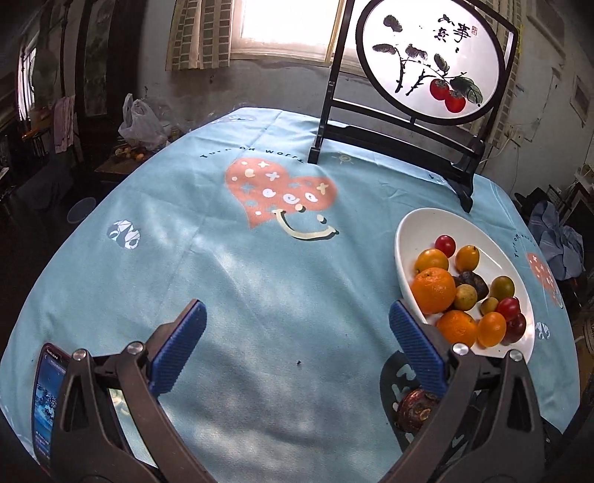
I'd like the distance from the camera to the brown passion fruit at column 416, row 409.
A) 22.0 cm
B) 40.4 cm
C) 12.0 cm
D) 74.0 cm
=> C
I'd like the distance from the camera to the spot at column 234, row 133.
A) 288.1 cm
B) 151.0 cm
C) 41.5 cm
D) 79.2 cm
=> C
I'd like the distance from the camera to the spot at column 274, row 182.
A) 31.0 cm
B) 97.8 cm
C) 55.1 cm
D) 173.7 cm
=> A
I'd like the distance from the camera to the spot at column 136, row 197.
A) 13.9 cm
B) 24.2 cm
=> B
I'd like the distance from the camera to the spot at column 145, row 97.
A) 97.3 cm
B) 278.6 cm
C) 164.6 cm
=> A
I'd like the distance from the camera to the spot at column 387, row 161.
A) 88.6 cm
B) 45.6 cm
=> B
